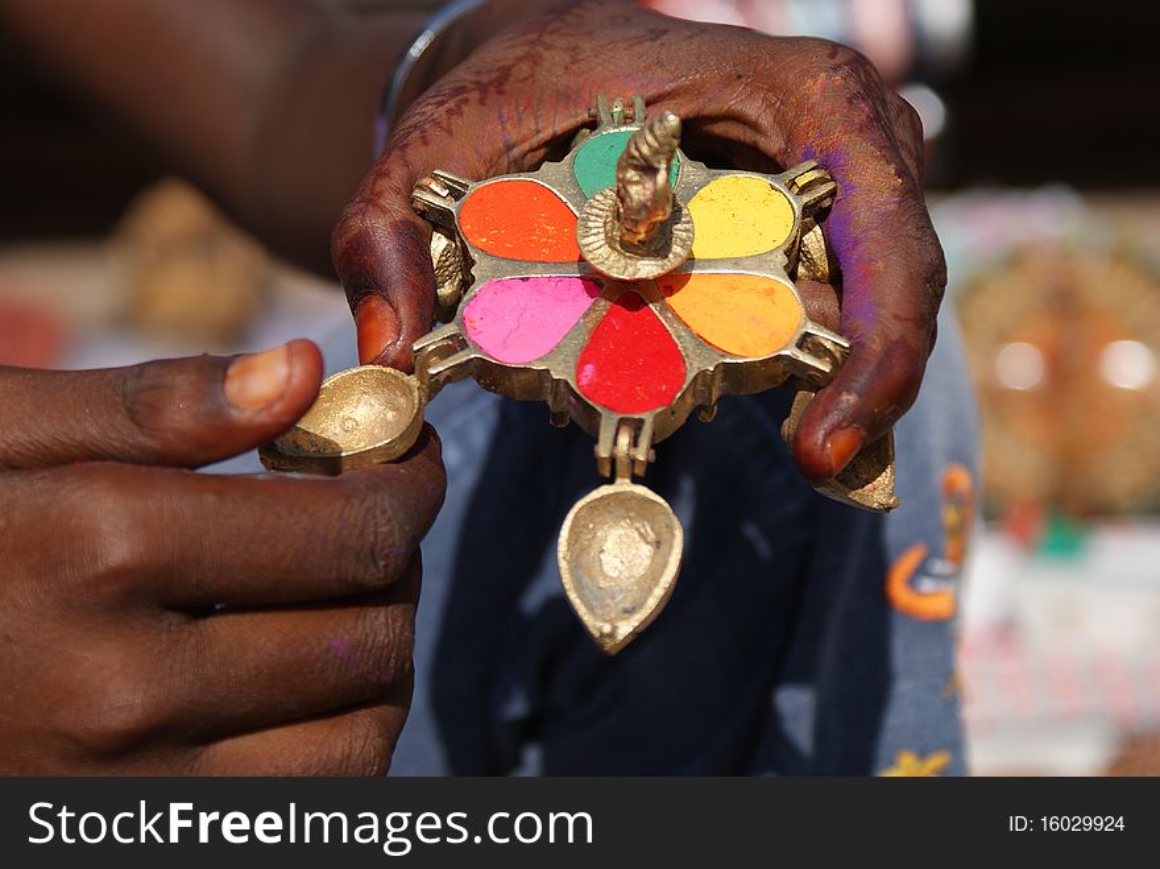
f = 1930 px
Say the depth of the central brass finial seen at (639, 209). Measure in inches. Number only.
13.9

Estimate depth: the brass container lid seen at (620, 561). Measure in inches. Number only.
13.6

Tell me how far into the scene point (955, 464) sits, measured from the camera. Measure in inches. Number only.
19.5

How far is the brass container lid seen at (620, 561) located from the central brass finial seen at (639, 209)? Measure in inches. Number only.
2.5

How far away does point (709, 263) sit from the point where this was shot? Measure in inches. Number only.
14.7

